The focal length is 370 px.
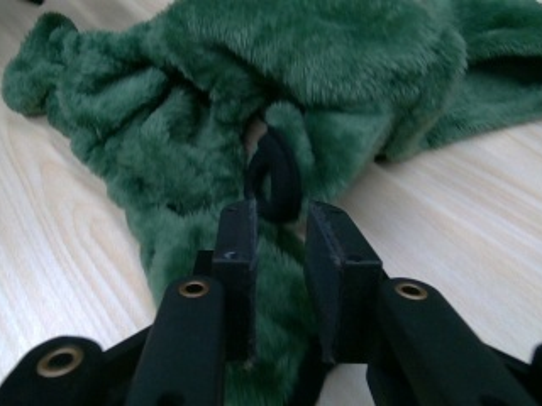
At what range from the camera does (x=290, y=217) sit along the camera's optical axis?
133 mm

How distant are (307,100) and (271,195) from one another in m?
0.042

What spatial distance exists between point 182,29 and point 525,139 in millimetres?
172

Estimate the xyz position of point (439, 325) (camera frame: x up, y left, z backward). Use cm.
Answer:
(-2.0, -2.7, -6.2)

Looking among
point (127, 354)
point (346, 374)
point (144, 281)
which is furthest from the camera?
point (144, 281)

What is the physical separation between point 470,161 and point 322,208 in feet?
0.395

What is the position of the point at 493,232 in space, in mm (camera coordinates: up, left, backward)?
(-13, -95, -165)

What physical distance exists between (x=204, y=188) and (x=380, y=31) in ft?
0.311

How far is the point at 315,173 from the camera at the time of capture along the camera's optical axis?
0.458 feet

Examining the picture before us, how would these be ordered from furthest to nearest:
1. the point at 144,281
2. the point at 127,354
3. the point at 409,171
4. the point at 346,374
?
the point at 409,171 > the point at 144,281 > the point at 346,374 > the point at 127,354

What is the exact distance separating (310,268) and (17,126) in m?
0.200

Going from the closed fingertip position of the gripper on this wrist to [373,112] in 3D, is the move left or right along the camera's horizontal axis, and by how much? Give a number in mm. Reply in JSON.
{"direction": "right", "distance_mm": 40}

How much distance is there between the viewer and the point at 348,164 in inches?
5.70

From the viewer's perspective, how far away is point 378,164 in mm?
184

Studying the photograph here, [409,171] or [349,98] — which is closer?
[349,98]

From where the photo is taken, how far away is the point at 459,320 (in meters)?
0.063

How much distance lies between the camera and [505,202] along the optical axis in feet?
0.565

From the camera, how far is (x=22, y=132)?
0.653ft

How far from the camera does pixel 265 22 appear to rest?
14.7 centimetres

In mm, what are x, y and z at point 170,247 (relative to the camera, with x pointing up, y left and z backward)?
(-17, 37, -134)

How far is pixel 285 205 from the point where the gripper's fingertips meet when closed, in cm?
1.8

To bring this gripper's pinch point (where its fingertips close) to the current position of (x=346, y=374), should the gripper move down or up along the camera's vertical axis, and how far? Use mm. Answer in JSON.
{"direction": "down", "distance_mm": 55}

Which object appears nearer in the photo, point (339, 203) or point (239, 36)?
point (239, 36)

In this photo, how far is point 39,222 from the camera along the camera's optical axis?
16.9cm

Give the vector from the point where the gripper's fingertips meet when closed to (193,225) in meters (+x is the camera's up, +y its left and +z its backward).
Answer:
(-0.003, 0.031, -0.034)

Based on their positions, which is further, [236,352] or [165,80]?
[165,80]

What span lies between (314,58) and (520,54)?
0.411 feet
